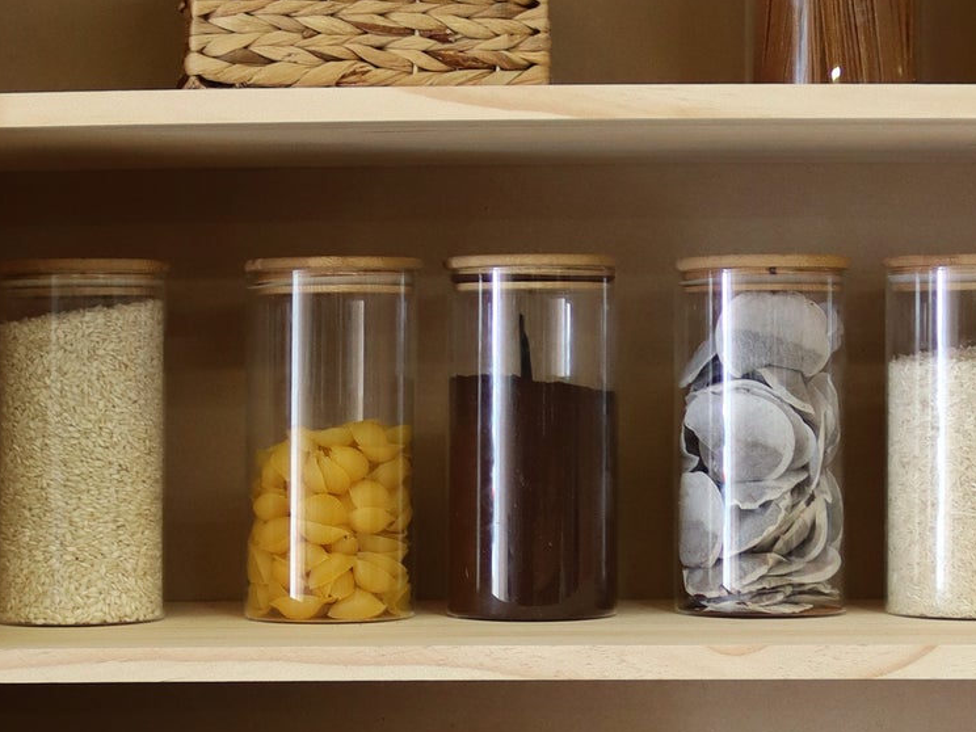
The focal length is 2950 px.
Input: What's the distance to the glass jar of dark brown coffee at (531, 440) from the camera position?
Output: approximately 1.68 m
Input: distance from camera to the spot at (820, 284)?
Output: approximately 1.70 m
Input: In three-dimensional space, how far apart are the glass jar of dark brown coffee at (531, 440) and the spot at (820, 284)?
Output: approximately 0.19 m
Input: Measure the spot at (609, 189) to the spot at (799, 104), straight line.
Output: approximately 0.27 m
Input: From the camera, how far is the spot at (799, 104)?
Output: approximately 1.59 m
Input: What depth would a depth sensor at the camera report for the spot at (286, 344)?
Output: approximately 1.72 m
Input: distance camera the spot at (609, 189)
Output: approximately 1.83 m
